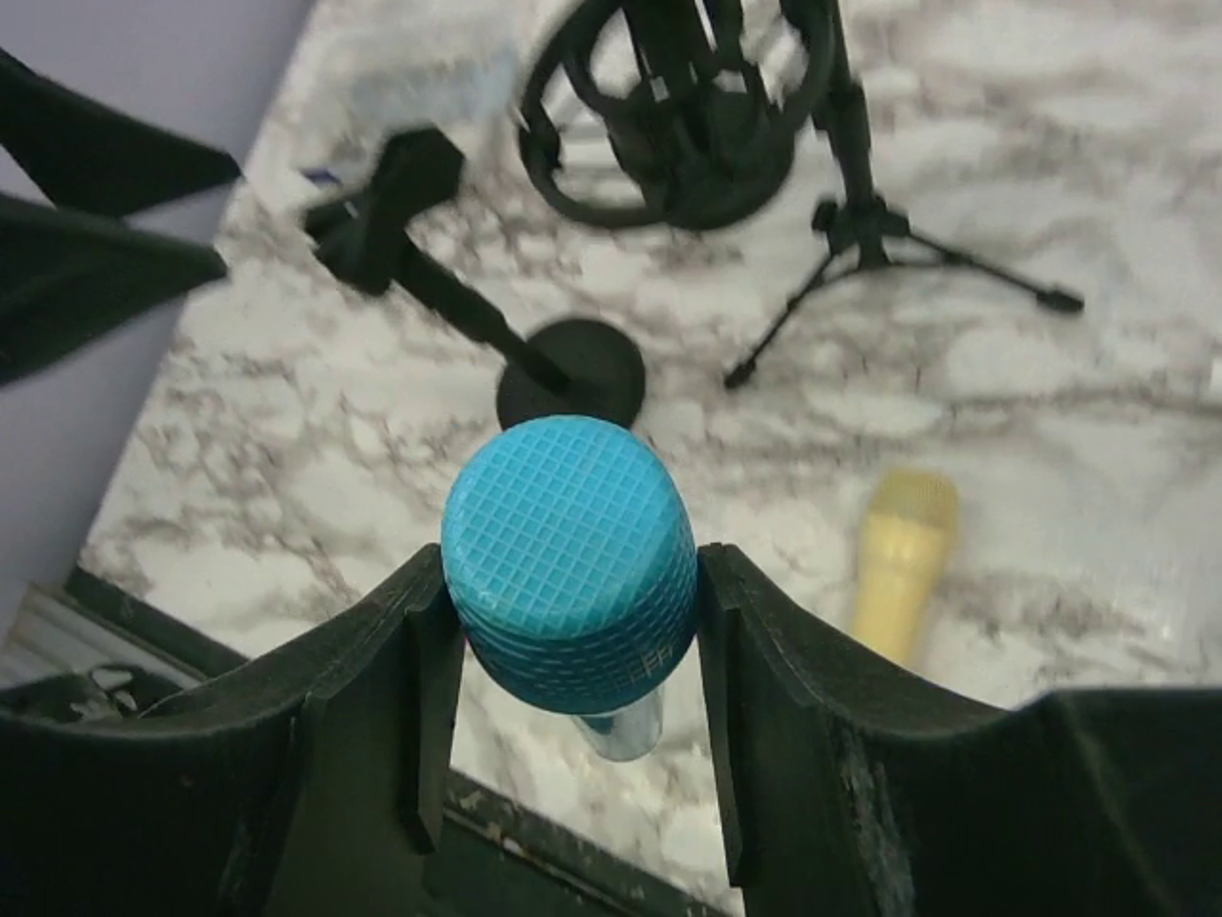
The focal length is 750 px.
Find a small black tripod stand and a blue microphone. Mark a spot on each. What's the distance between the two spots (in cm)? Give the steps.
Small black tripod stand: pixel (860, 224), depth ≈ 39.8 cm
Blue microphone: pixel (566, 530), depth ≈ 11.0 cm
Offset across the image ≈ 19.4 cm
Depth offset = 39.8 − 11.0 = 28.8 cm
Straight-line distance = √(offset across the image² + depth offset²) = √(19.4² + 28.8²) = 34.7 cm
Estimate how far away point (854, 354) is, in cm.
45.4
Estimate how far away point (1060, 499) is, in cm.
39.0
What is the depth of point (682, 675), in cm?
44.5
